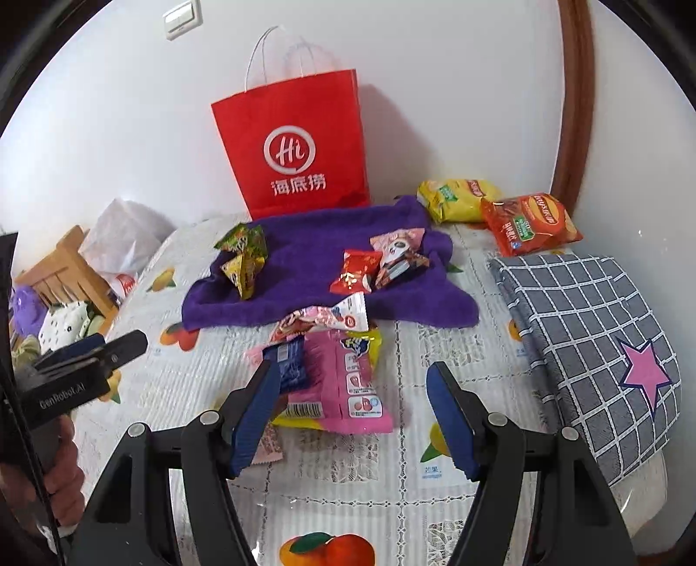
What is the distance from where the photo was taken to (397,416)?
0.776 ft

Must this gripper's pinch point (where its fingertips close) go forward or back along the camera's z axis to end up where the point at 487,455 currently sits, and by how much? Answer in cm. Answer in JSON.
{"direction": "back", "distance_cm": 6.9}

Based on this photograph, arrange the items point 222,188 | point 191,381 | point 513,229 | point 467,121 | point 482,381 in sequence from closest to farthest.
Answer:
1. point 482,381
2. point 191,381
3. point 513,229
4. point 467,121
5. point 222,188

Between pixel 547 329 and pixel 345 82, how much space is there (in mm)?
410

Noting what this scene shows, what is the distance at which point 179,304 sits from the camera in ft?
1.25

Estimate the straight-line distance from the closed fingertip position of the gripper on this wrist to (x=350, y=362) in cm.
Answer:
11.1

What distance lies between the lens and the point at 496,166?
0.48 m

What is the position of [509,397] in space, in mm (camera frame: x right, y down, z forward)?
(162, 104, 230)

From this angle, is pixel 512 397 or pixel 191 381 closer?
pixel 512 397

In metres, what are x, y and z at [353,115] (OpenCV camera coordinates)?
(0.000, -0.267, 0.330)

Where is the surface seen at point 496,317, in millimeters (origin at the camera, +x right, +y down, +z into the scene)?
(179, 26, 300)

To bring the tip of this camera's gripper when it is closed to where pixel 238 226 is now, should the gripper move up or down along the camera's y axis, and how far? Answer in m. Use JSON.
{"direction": "up", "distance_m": 0.142}

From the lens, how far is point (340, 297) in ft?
1.01

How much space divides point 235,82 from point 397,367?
57.1 centimetres

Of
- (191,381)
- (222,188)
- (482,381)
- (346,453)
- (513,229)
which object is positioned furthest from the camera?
(222,188)

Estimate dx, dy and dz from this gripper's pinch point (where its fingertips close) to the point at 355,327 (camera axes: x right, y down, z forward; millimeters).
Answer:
(1, -6, 139)

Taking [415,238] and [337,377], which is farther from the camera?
[415,238]

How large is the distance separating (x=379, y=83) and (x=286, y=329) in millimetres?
454

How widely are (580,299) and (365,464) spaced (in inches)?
13.28

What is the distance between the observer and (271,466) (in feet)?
0.68

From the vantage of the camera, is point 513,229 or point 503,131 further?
point 503,131

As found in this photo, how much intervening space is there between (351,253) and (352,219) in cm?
9.2

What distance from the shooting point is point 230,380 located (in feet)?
0.92

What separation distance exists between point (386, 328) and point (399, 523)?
21.0 cm

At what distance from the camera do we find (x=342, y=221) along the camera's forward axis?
44.5 cm

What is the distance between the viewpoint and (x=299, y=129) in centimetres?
34.4

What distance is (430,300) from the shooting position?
0.29m
